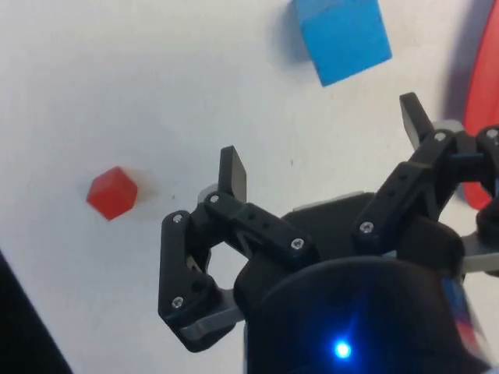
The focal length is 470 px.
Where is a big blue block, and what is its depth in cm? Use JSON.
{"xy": [343, 35], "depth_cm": 30.2}
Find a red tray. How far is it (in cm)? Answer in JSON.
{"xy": [482, 100], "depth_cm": 36.2}
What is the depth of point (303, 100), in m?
0.388
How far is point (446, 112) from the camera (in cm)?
40.1
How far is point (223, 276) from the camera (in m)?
0.507
